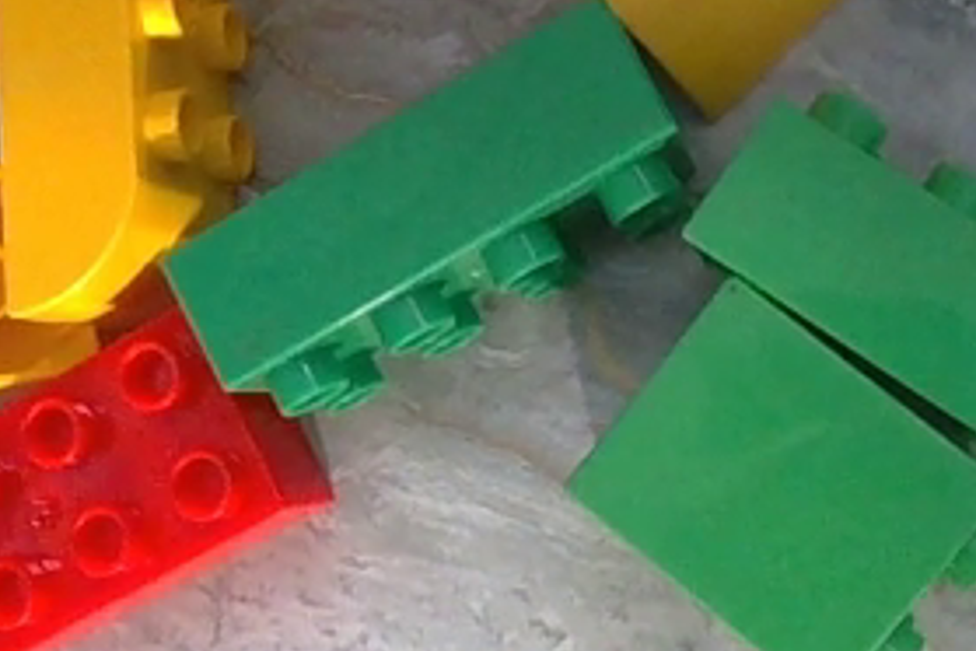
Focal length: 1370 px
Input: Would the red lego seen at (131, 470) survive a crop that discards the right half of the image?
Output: yes
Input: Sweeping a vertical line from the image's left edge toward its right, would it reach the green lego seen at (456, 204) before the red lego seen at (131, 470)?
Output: no
